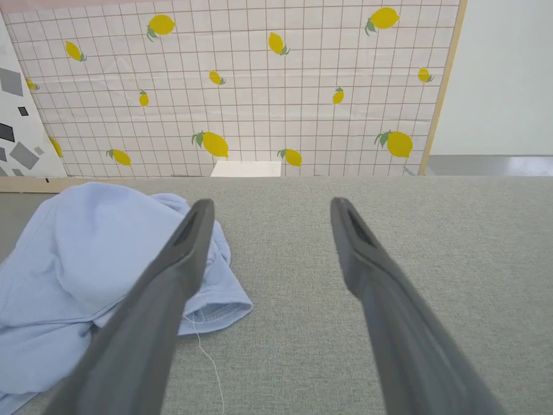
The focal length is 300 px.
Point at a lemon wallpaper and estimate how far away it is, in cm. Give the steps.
Pixel: (179, 84)
Endpoints: (30, 89), (439, 83)
Apparent size = √((439 - 30)² + (89 - 83)²) = 409 px
Physical size ≈ 125.2 cm
Distance = focal length · physical size / apparent size = 300 · 125.2 / 409 = 91.8 cm
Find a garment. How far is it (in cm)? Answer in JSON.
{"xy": [26, 311], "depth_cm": 22.6}
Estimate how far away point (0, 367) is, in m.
0.207
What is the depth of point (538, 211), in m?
0.354
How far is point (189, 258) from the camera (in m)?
0.081
